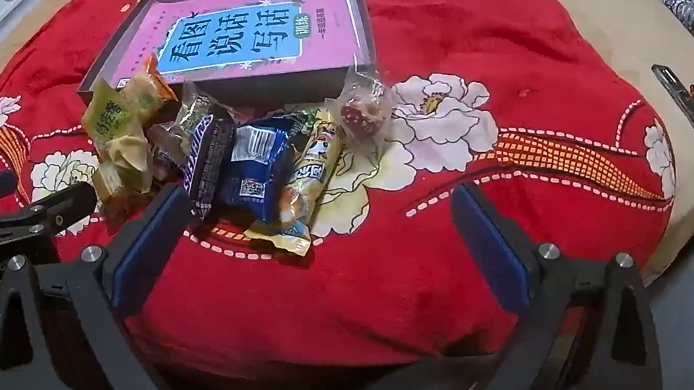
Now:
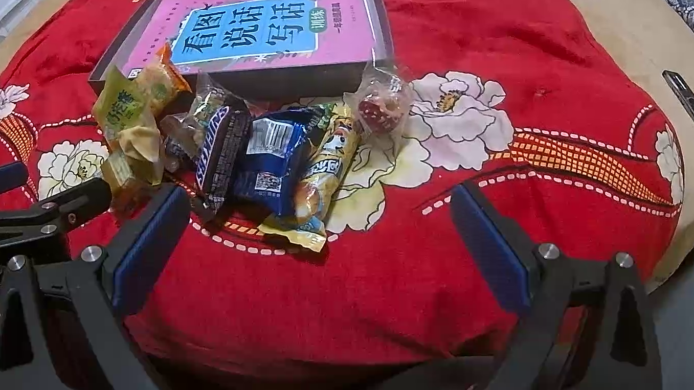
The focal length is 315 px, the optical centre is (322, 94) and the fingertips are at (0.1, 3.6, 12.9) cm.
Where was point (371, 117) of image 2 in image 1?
[353, 121]
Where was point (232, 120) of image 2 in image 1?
[216, 128]
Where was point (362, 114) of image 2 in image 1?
[344, 119]
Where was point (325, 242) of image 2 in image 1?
[309, 246]
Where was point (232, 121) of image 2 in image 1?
[216, 129]
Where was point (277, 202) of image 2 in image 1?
[262, 207]
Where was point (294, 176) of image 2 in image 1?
[277, 181]
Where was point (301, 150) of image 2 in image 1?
[285, 156]
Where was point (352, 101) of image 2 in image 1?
[334, 107]
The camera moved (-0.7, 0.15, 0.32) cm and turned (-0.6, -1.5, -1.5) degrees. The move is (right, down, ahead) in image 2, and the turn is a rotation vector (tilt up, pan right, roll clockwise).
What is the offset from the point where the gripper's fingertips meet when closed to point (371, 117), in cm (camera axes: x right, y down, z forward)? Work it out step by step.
Match in image 1: (353, 121)
Lens distortion: too large to triangulate
Depth ≈ 20.4 cm
Right of the camera = (x - centre x) * depth / focal length = (371 - 322) * 20.4 / 315 = 3.2 cm
Down from the camera = (y - centre y) * depth / focal length = (117 - 94) * 20.4 / 315 = 1.5 cm
Offset = (right, down, depth) - fingertips = (3.2, 1.5, 20.4) - (0.1, 3.6, 12.9) = (3.1, -2.1, 7.5) cm
Would the fingertips close on that exact spot? no
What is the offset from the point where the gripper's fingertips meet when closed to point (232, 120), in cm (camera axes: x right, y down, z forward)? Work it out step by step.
Match in image 1: (216, 128)
Lens distortion: small
Corrected for the turn = (216, 128) rotated by (0.6, 1.5, 1.5) degrees = (224, 122)
Parallax in x = 224 - 232 = -8 px, too small to triangulate
Depth ≈ 18.7 cm
Right of the camera ≈ -5.5 cm
Down from the camera ≈ 1.6 cm
Offset = (right, down, depth) - fingertips = (-5.5, 1.6, 18.7) - (0.1, 3.6, 12.9) = (-5.6, -2.0, 5.8) cm
Would the fingertips close on that exact spot? no
